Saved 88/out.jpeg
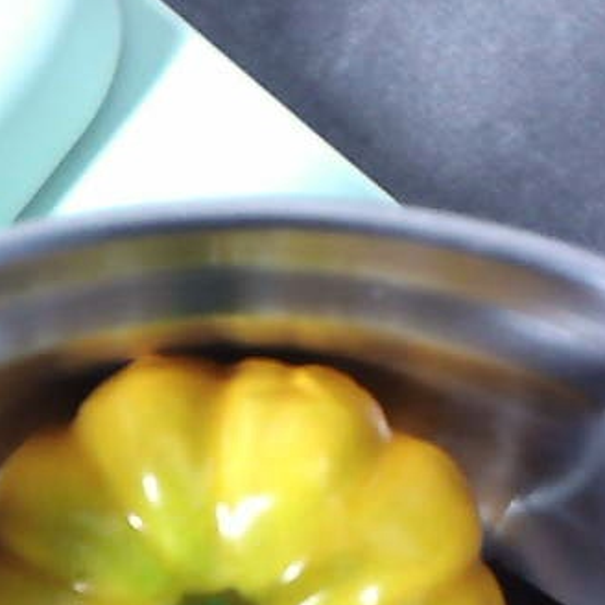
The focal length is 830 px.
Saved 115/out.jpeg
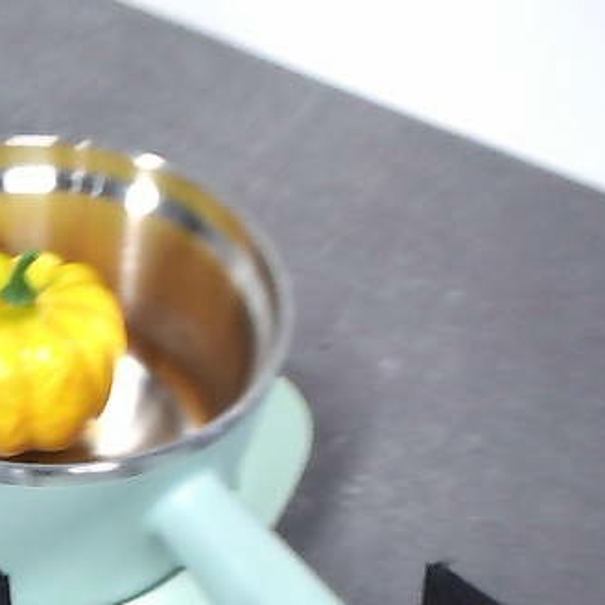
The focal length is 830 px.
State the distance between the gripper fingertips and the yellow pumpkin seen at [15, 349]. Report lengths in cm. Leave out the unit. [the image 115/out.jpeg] 19.5
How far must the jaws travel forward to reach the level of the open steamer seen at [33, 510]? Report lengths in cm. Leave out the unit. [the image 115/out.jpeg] 10.4
